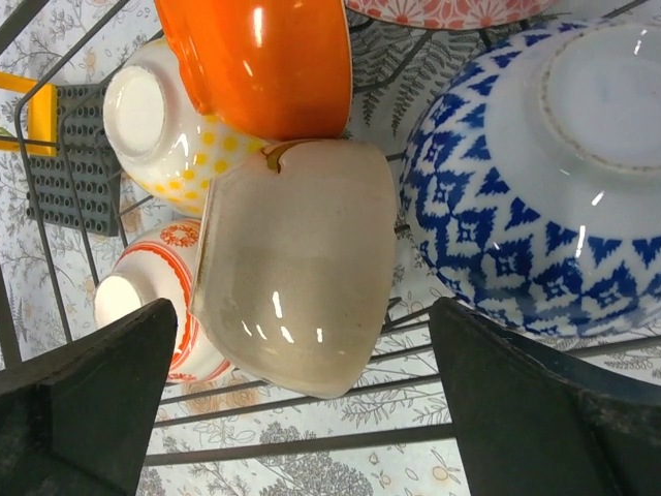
Q1. How far back from the lens is the surface at [546, 227]?
A1. 12.8 centimetres

Q2. From where this photo was taken, how far away is the bright orange bowl at pixel [260, 53]?
A2. 15.8 centimetres

Q3. What's the distance to the surface at [140, 153] from the camera position?
A3. 24.6 centimetres

Q4. distance from camera to the glossy beige bowl at pixel [296, 280]?
A4. 15.0 centimetres

